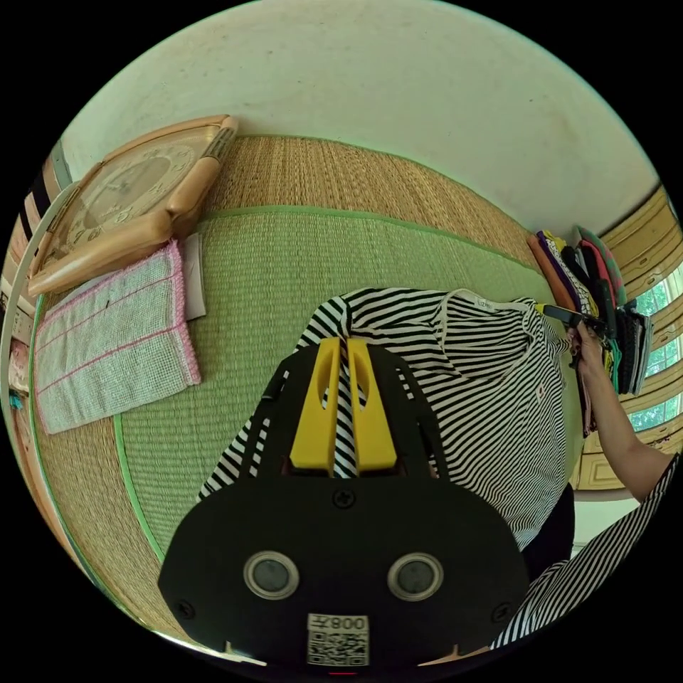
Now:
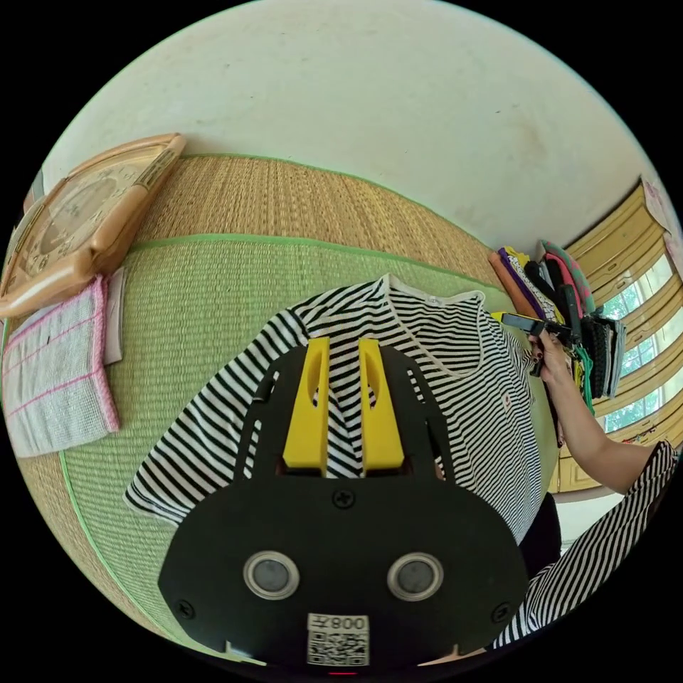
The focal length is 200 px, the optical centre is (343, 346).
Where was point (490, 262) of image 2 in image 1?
[529, 244]
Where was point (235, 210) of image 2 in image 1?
[302, 186]
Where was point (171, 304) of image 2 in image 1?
[255, 266]
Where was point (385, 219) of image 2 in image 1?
[433, 198]
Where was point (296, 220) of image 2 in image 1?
[358, 196]
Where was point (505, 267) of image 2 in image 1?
[543, 250]
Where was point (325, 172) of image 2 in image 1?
[373, 152]
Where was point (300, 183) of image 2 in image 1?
[354, 162]
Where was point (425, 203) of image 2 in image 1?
[466, 183]
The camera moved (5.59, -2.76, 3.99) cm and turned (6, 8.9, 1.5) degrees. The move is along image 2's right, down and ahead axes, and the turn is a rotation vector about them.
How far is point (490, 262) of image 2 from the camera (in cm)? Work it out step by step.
In image 1: (529, 244)
Lens distortion: too large to triangulate
Estimated depth ≈ 77.4 cm
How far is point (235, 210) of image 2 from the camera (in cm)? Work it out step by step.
In image 1: (302, 186)
Lens distortion: too large to triangulate
Estimated depth ≈ 27.2 cm
